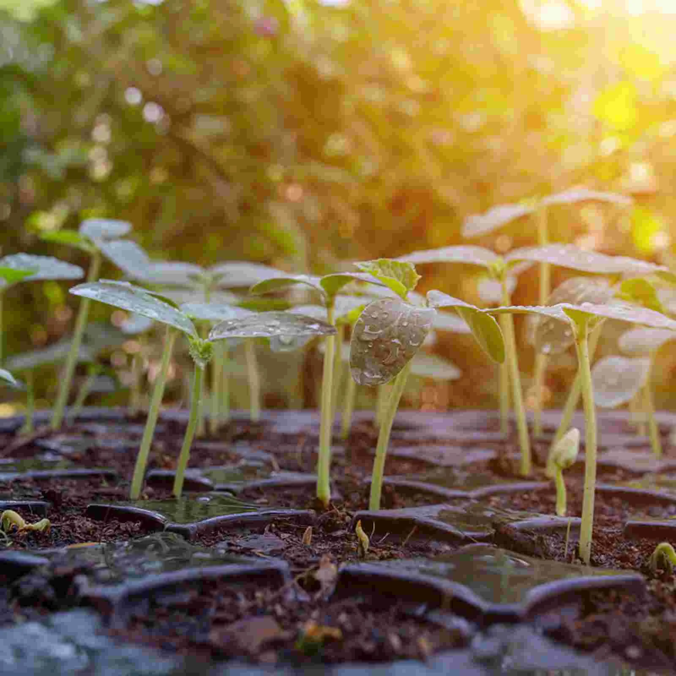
From the image, estimate how long the pale green stem @ (587, 443) really is.
a) 61 mm b) 32 mm
Answer:
a) 61 mm
Give an estimate of the overall length of the leaf with water droplets @ (583, 260).
a) 22 mm b) 11 mm c) 44 mm d) 6 mm
Answer:
c) 44 mm
Camera distance of the green leaf @ (135, 302)?
a) 285 mm b) 140 mm c) 69 mm
Answer:
a) 285 mm
